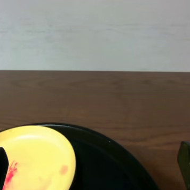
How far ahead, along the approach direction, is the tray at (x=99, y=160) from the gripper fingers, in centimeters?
14.6 cm or so.

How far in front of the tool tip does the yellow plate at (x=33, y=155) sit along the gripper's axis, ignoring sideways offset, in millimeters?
I'd say 157 mm.

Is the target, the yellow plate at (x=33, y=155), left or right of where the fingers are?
The answer is left.

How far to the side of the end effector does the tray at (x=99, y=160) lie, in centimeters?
1.9 cm right, approximately.

